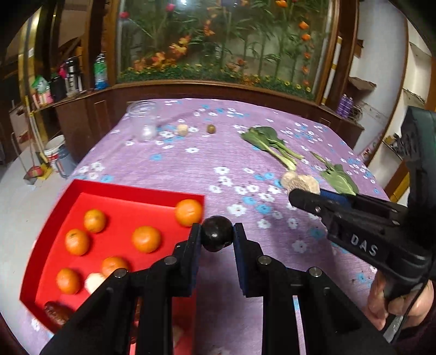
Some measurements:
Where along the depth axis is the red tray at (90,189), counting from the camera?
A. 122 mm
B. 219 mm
B
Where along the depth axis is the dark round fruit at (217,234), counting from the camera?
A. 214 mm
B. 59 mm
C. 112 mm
C
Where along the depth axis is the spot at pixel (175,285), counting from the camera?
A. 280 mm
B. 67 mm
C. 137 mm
B
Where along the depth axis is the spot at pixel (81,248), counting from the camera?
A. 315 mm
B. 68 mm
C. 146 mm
C
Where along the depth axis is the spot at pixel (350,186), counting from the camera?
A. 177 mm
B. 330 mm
B
